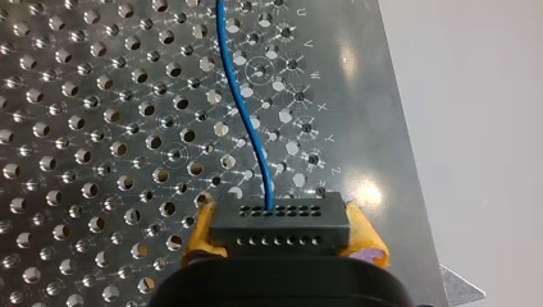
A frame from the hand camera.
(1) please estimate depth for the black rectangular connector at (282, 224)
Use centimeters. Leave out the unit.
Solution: 10.9
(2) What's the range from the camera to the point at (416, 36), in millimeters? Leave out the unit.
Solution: 248
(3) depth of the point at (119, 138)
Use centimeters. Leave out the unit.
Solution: 22.5
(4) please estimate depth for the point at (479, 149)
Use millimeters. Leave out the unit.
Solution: 249
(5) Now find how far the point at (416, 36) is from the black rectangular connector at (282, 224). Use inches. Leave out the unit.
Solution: 7.6
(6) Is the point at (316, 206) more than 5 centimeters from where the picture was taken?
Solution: Yes
